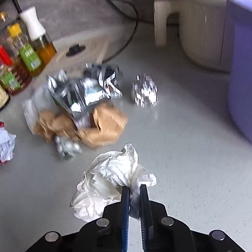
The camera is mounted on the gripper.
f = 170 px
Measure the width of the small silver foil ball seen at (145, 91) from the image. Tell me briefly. That'd be about 37 mm.
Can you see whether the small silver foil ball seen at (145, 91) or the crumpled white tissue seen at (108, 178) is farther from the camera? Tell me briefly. The small silver foil ball is the farther one.
